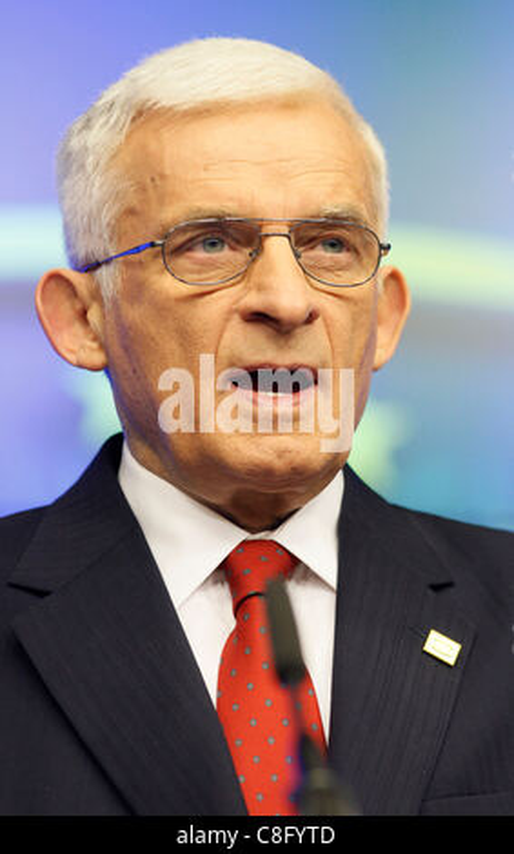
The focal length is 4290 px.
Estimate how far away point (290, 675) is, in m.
1.954
